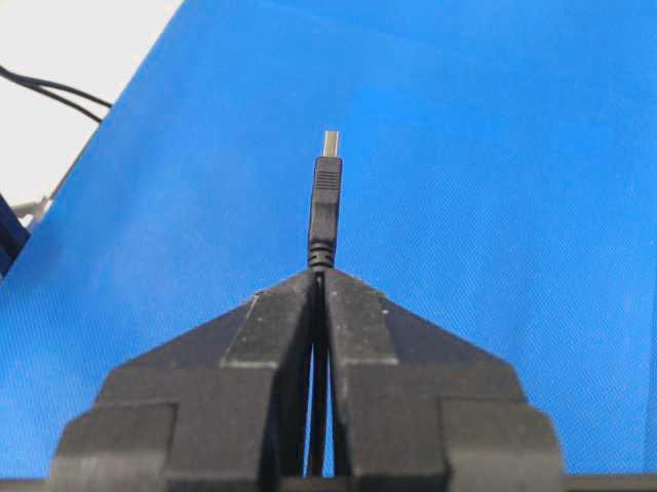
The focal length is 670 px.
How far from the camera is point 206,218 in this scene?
0.28 metres

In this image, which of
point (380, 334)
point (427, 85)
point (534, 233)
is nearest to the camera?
point (380, 334)

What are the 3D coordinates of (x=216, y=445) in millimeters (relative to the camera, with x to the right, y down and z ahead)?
(-11, 19, 67)

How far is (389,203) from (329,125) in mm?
49

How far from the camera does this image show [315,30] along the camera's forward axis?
0.33 m

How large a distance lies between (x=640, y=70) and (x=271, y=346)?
11.63 inches

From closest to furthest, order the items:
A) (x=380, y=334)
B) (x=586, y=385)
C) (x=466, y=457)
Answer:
(x=466, y=457) → (x=380, y=334) → (x=586, y=385)

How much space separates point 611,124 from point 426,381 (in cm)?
26.6

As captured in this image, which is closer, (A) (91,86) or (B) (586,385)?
(B) (586,385)

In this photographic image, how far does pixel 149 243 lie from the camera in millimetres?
273

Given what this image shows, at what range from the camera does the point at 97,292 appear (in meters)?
0.26

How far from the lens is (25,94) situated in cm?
32.2

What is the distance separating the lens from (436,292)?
26.2 cm

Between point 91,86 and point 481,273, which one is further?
point 91,86

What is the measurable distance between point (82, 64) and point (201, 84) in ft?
0.22

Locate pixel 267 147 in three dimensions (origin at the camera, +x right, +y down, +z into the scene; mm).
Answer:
(-25, -48, 296)

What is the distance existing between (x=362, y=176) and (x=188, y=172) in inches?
2.98

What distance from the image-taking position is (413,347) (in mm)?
89

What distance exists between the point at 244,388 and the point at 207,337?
2.0 centimetres

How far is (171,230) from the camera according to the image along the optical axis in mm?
276

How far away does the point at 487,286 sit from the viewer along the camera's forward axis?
26.4 cm

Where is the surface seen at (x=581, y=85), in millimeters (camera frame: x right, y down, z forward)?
(121, -80, 314)
